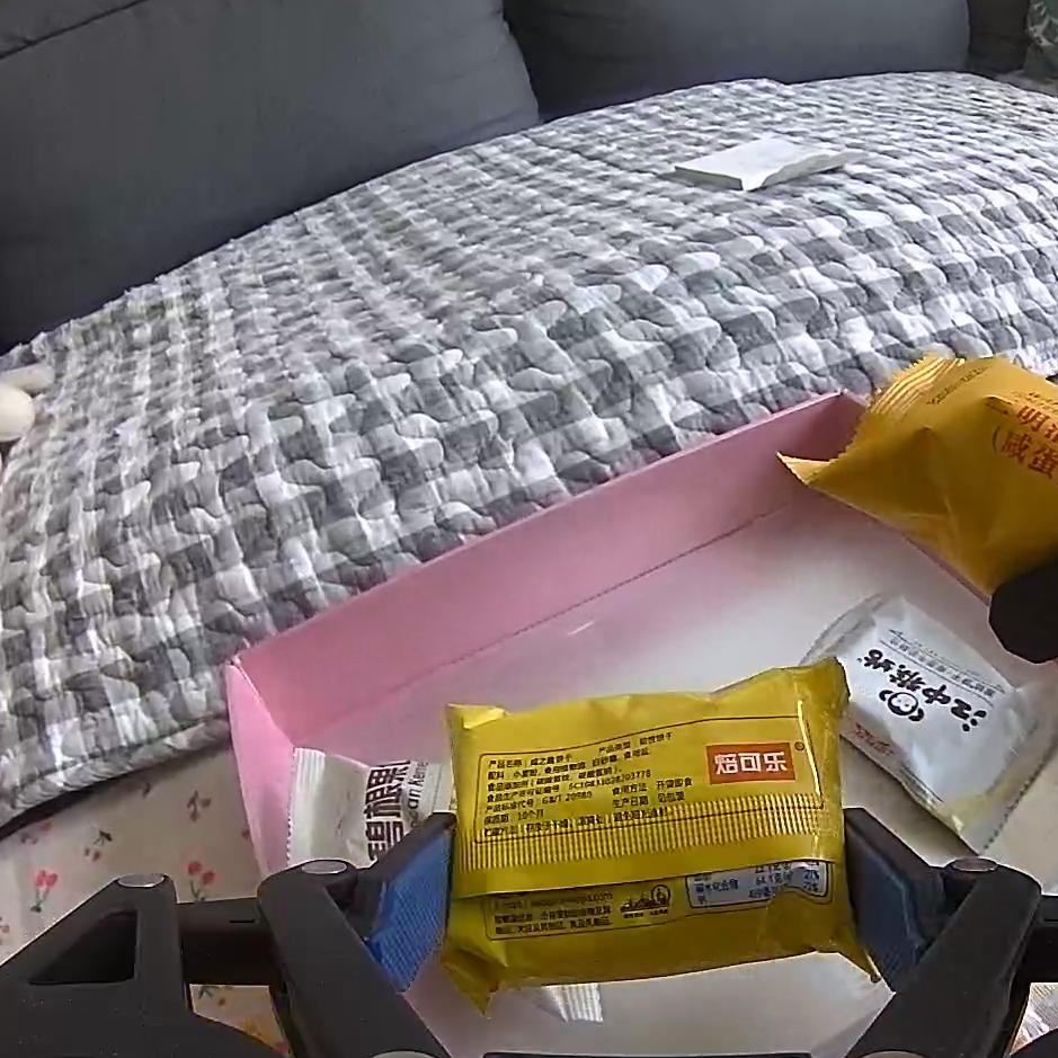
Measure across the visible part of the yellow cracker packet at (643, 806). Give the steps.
Actual size: about 4.8 cm
Endpoints: (629, 695), (665, 976)
Size in pixels = sqrt((665 - 629)^2 + (976 - 695)^2) = 283 px
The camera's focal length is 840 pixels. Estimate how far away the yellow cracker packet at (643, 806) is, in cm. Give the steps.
Depth = focal length * actual size / size in pixels = 840 * 4.8 / 283 = 14.2 cm
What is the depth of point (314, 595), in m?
0.296
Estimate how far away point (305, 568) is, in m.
0.298
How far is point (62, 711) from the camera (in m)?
0.266
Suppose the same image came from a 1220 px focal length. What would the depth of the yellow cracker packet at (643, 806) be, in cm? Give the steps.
Depth = focal length * actual size / size in pixels = 1220 * 4.8 / 283 = 20.7 cm
